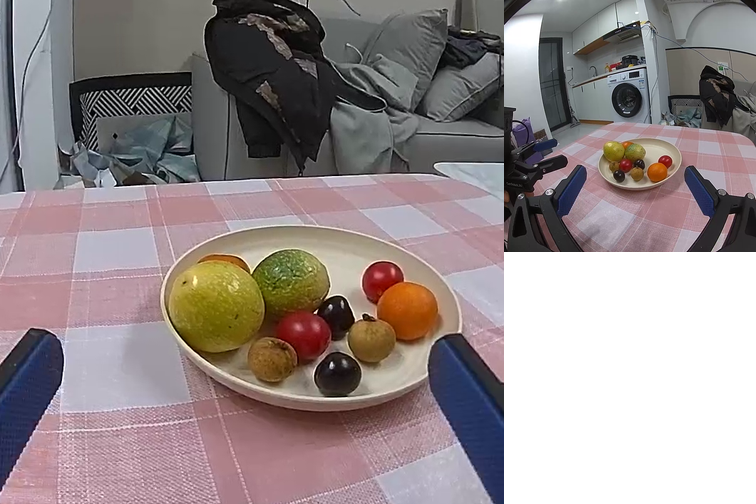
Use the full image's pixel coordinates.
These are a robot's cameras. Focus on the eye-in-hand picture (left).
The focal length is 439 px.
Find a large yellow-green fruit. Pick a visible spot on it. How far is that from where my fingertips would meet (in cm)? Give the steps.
Where the fingertips would meet: at (244, 319), depth: about 13.1 cm
Large yellow-green fruit: at (215, 305), depth: about 20.7 cm
Forward = object depth - fingertip depth = 20.7 - 13.1 = 7.6 cm
Right of the fingertips: about -1.4 cm
Down from the fingertips: about 1.4 cm
Straight-line distance = sqrt(forward^2 + right^2 + down^2) = sqrt(7.6^2 + (-1.4)^2 + 1.4^2) = 7.9 cm
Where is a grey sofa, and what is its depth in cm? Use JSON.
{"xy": [459, 147], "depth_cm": 170.3}
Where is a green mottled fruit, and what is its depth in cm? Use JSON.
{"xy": [292, 284], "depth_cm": 23.9}
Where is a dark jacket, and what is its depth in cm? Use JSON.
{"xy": [267, 80], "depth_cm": 119.7}
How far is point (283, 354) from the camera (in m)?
0.202
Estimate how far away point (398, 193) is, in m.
0.538
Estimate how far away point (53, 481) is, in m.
0.153
